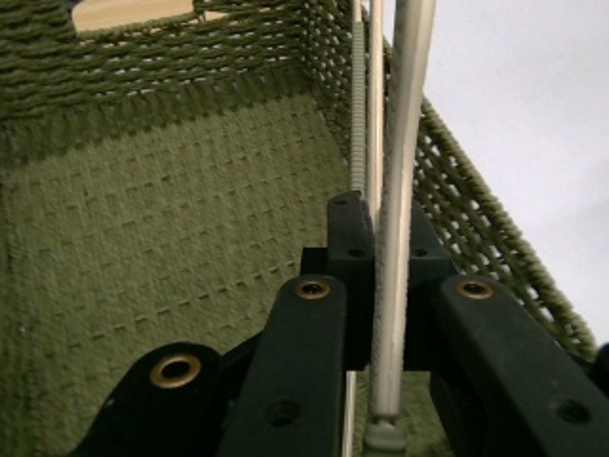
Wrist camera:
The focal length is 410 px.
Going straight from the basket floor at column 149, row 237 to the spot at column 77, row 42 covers 14.1cm.
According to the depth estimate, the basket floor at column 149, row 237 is 29.7cm from the camera.
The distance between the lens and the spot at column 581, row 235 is 33.9cm.
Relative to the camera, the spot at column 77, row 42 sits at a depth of 29.4cm.
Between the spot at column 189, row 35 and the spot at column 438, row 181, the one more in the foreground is the spot at column 438, row 181.
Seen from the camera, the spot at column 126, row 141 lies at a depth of 33.0cm.
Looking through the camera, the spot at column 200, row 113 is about 34.7cm away.
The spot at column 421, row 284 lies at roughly 8.5cm from the camera.
